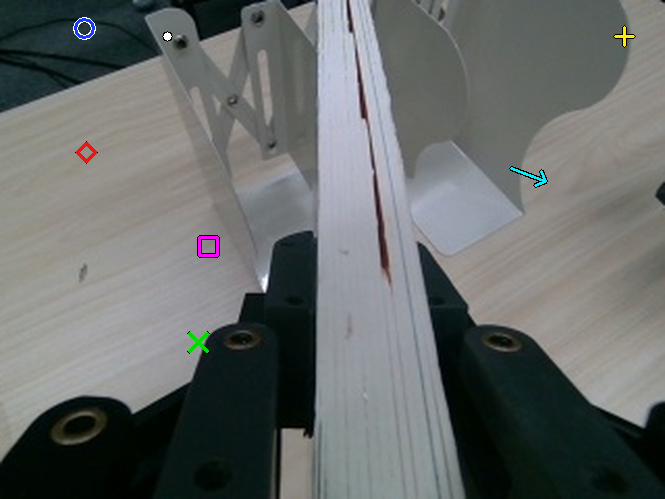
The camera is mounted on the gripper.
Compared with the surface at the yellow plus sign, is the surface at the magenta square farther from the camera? Yes.
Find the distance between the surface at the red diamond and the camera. 40.8 cm.
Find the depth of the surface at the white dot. 24.9 cm.
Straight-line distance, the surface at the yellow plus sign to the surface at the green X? 32.6 cm.
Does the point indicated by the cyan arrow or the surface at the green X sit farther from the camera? The point indicated by the cyan arrow.
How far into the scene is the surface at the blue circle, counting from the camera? 149.1 cm.
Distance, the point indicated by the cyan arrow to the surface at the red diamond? 41.8 cm.
